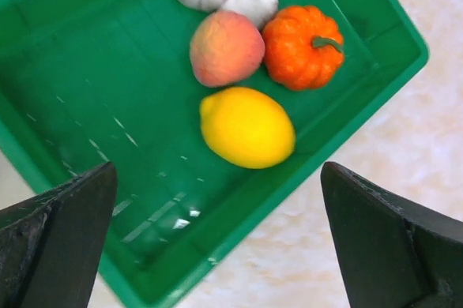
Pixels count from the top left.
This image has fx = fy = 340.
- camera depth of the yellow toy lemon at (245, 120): 27.7 cm.
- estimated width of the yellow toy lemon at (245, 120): 7.1 cm.
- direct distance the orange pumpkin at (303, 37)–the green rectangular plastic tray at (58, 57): 21.6 cm.
